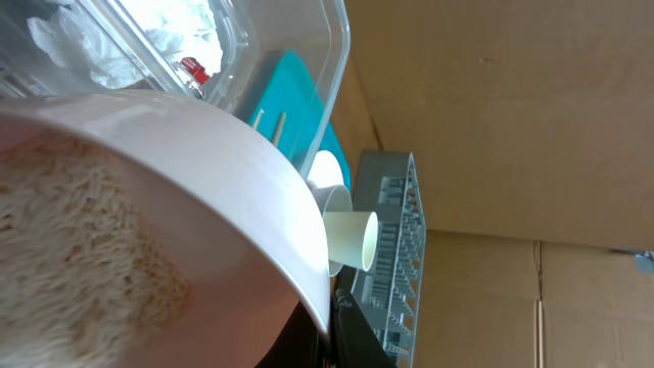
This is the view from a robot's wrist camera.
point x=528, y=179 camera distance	83.0cm
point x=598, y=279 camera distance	103.1cm
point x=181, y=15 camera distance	24.4cm
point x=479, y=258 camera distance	117.8cm
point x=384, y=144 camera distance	85.7cm
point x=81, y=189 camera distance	10.5cm
